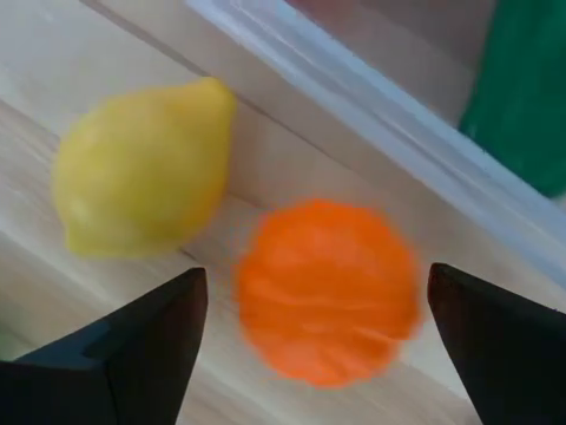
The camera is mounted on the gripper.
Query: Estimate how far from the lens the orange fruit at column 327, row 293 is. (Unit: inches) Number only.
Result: 3.6
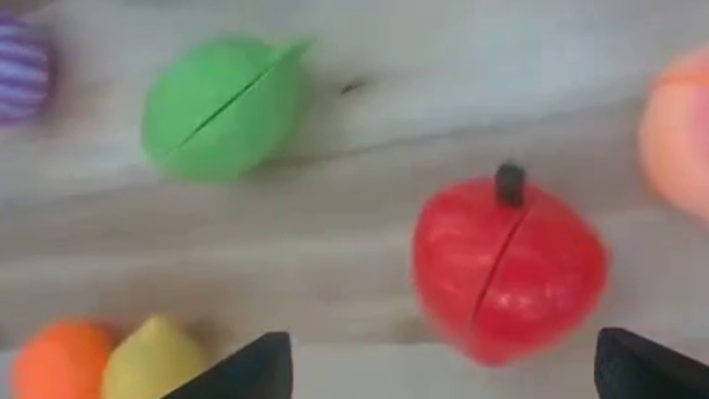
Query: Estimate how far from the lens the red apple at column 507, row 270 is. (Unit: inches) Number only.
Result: 6.5
